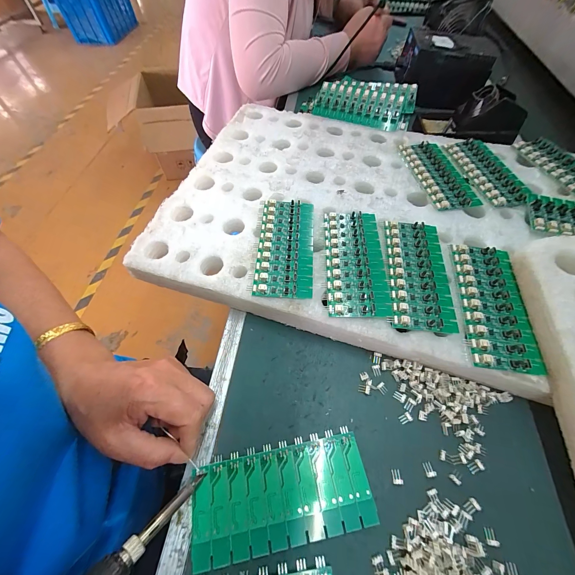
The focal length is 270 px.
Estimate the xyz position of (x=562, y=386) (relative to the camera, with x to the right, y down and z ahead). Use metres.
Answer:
(0.225, 0.081, 0.221)

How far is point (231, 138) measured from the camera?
0.431 meters

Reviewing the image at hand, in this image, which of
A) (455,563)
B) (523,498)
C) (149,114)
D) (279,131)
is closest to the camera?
(455,563)

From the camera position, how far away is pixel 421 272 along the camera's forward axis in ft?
0.957

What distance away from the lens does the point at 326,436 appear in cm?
24.1

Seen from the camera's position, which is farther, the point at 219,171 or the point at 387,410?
the point at 219,171

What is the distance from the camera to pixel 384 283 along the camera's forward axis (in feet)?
0.931

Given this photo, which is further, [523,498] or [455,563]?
[523,498]

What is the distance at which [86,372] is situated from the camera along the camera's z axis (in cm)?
22.6

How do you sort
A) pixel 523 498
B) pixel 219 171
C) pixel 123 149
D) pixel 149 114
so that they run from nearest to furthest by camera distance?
pixel 523 498, pixel 219 171, pixel 149 114, pixel 123 149

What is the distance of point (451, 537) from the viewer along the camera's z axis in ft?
0.669

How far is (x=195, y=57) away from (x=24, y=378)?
83.1 centimetres

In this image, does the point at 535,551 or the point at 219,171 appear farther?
the point at 219,171

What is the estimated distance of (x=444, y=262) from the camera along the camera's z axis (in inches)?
11.96

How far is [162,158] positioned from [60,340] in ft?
5.365

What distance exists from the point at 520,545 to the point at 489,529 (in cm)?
2.3

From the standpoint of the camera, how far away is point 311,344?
0.952 ft

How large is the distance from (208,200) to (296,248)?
144 mm

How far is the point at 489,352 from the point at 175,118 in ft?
5.108

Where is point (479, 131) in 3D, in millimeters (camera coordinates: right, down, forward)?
(328, -266, 462)

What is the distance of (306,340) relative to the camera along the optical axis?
0.293 metres

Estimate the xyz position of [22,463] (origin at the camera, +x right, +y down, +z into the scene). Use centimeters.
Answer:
(-17.0, 11.2, 17.3)

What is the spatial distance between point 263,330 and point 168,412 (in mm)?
124
